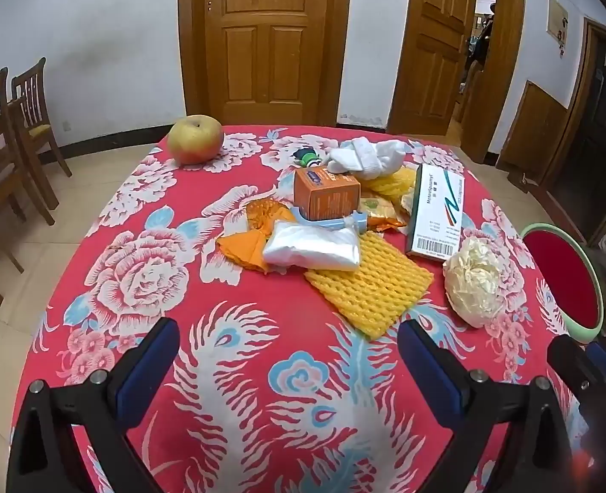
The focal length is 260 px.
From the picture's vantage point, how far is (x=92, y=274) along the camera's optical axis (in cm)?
18.6

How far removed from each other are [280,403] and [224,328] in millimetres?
66

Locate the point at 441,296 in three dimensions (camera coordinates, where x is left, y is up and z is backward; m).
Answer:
(-0.122, -0.043, -0.206)

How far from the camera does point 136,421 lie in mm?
58

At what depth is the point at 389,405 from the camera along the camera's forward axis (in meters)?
0.142

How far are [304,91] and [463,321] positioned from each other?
70.28 inches

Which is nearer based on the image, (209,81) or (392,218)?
(392,218)

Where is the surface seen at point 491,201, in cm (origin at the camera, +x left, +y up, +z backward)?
(-29.8, 7.0, -33.2)

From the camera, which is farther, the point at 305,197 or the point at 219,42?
the point at 219,42

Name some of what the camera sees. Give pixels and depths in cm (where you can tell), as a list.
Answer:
- yellow foam net (372, 289)
- red flowered tablecloth (152, 235): 22.8 cm
- crumpled cream paper ball (474, 282): 17.2 cm
- apple (195, 139): 28.2 cm
- white medicine carton (437, 214): 22.1 cm
- orange box (326, 192): 22.0 cm

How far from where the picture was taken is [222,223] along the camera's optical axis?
0.809 feet

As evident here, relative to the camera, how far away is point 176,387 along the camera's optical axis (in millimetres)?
137

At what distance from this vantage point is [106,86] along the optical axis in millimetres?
1154

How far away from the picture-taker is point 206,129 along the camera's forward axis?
289 millimetres

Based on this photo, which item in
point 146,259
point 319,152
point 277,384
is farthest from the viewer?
point 319,152

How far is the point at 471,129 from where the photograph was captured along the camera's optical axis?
1.779 metres

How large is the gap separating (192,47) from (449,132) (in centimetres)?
237.8

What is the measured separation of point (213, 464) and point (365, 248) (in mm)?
198
